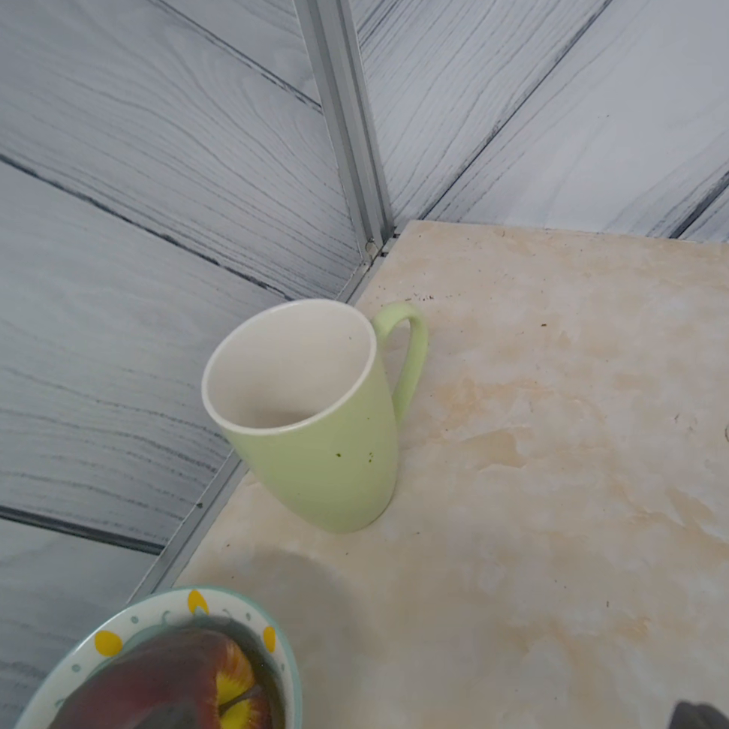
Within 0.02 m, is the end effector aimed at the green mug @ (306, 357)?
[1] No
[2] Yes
1
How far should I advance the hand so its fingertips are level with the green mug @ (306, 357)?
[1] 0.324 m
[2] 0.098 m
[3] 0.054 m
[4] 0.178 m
4
